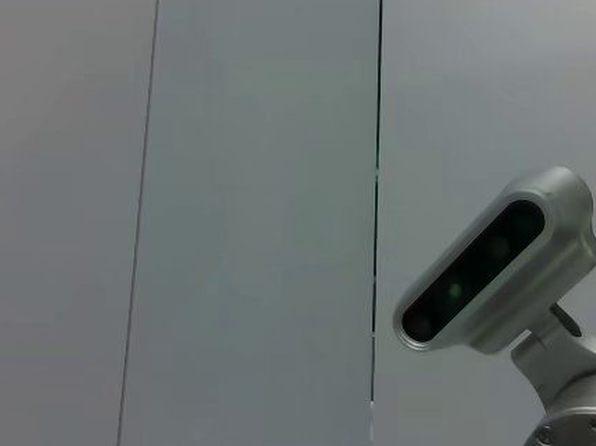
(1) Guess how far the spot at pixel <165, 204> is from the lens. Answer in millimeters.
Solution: The depth is 669 millimeters.
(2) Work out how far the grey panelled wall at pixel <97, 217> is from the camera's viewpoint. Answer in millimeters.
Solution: Depth: 609 millimeters.
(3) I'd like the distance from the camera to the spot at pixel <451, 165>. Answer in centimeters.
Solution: Somewhere near 89.2 centimeters.
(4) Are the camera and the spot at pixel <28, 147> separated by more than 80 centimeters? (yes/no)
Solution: No
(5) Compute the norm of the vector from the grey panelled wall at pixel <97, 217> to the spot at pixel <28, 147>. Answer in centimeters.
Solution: Close to 7.4 centimeters.
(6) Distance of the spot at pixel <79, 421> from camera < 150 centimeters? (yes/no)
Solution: Yes
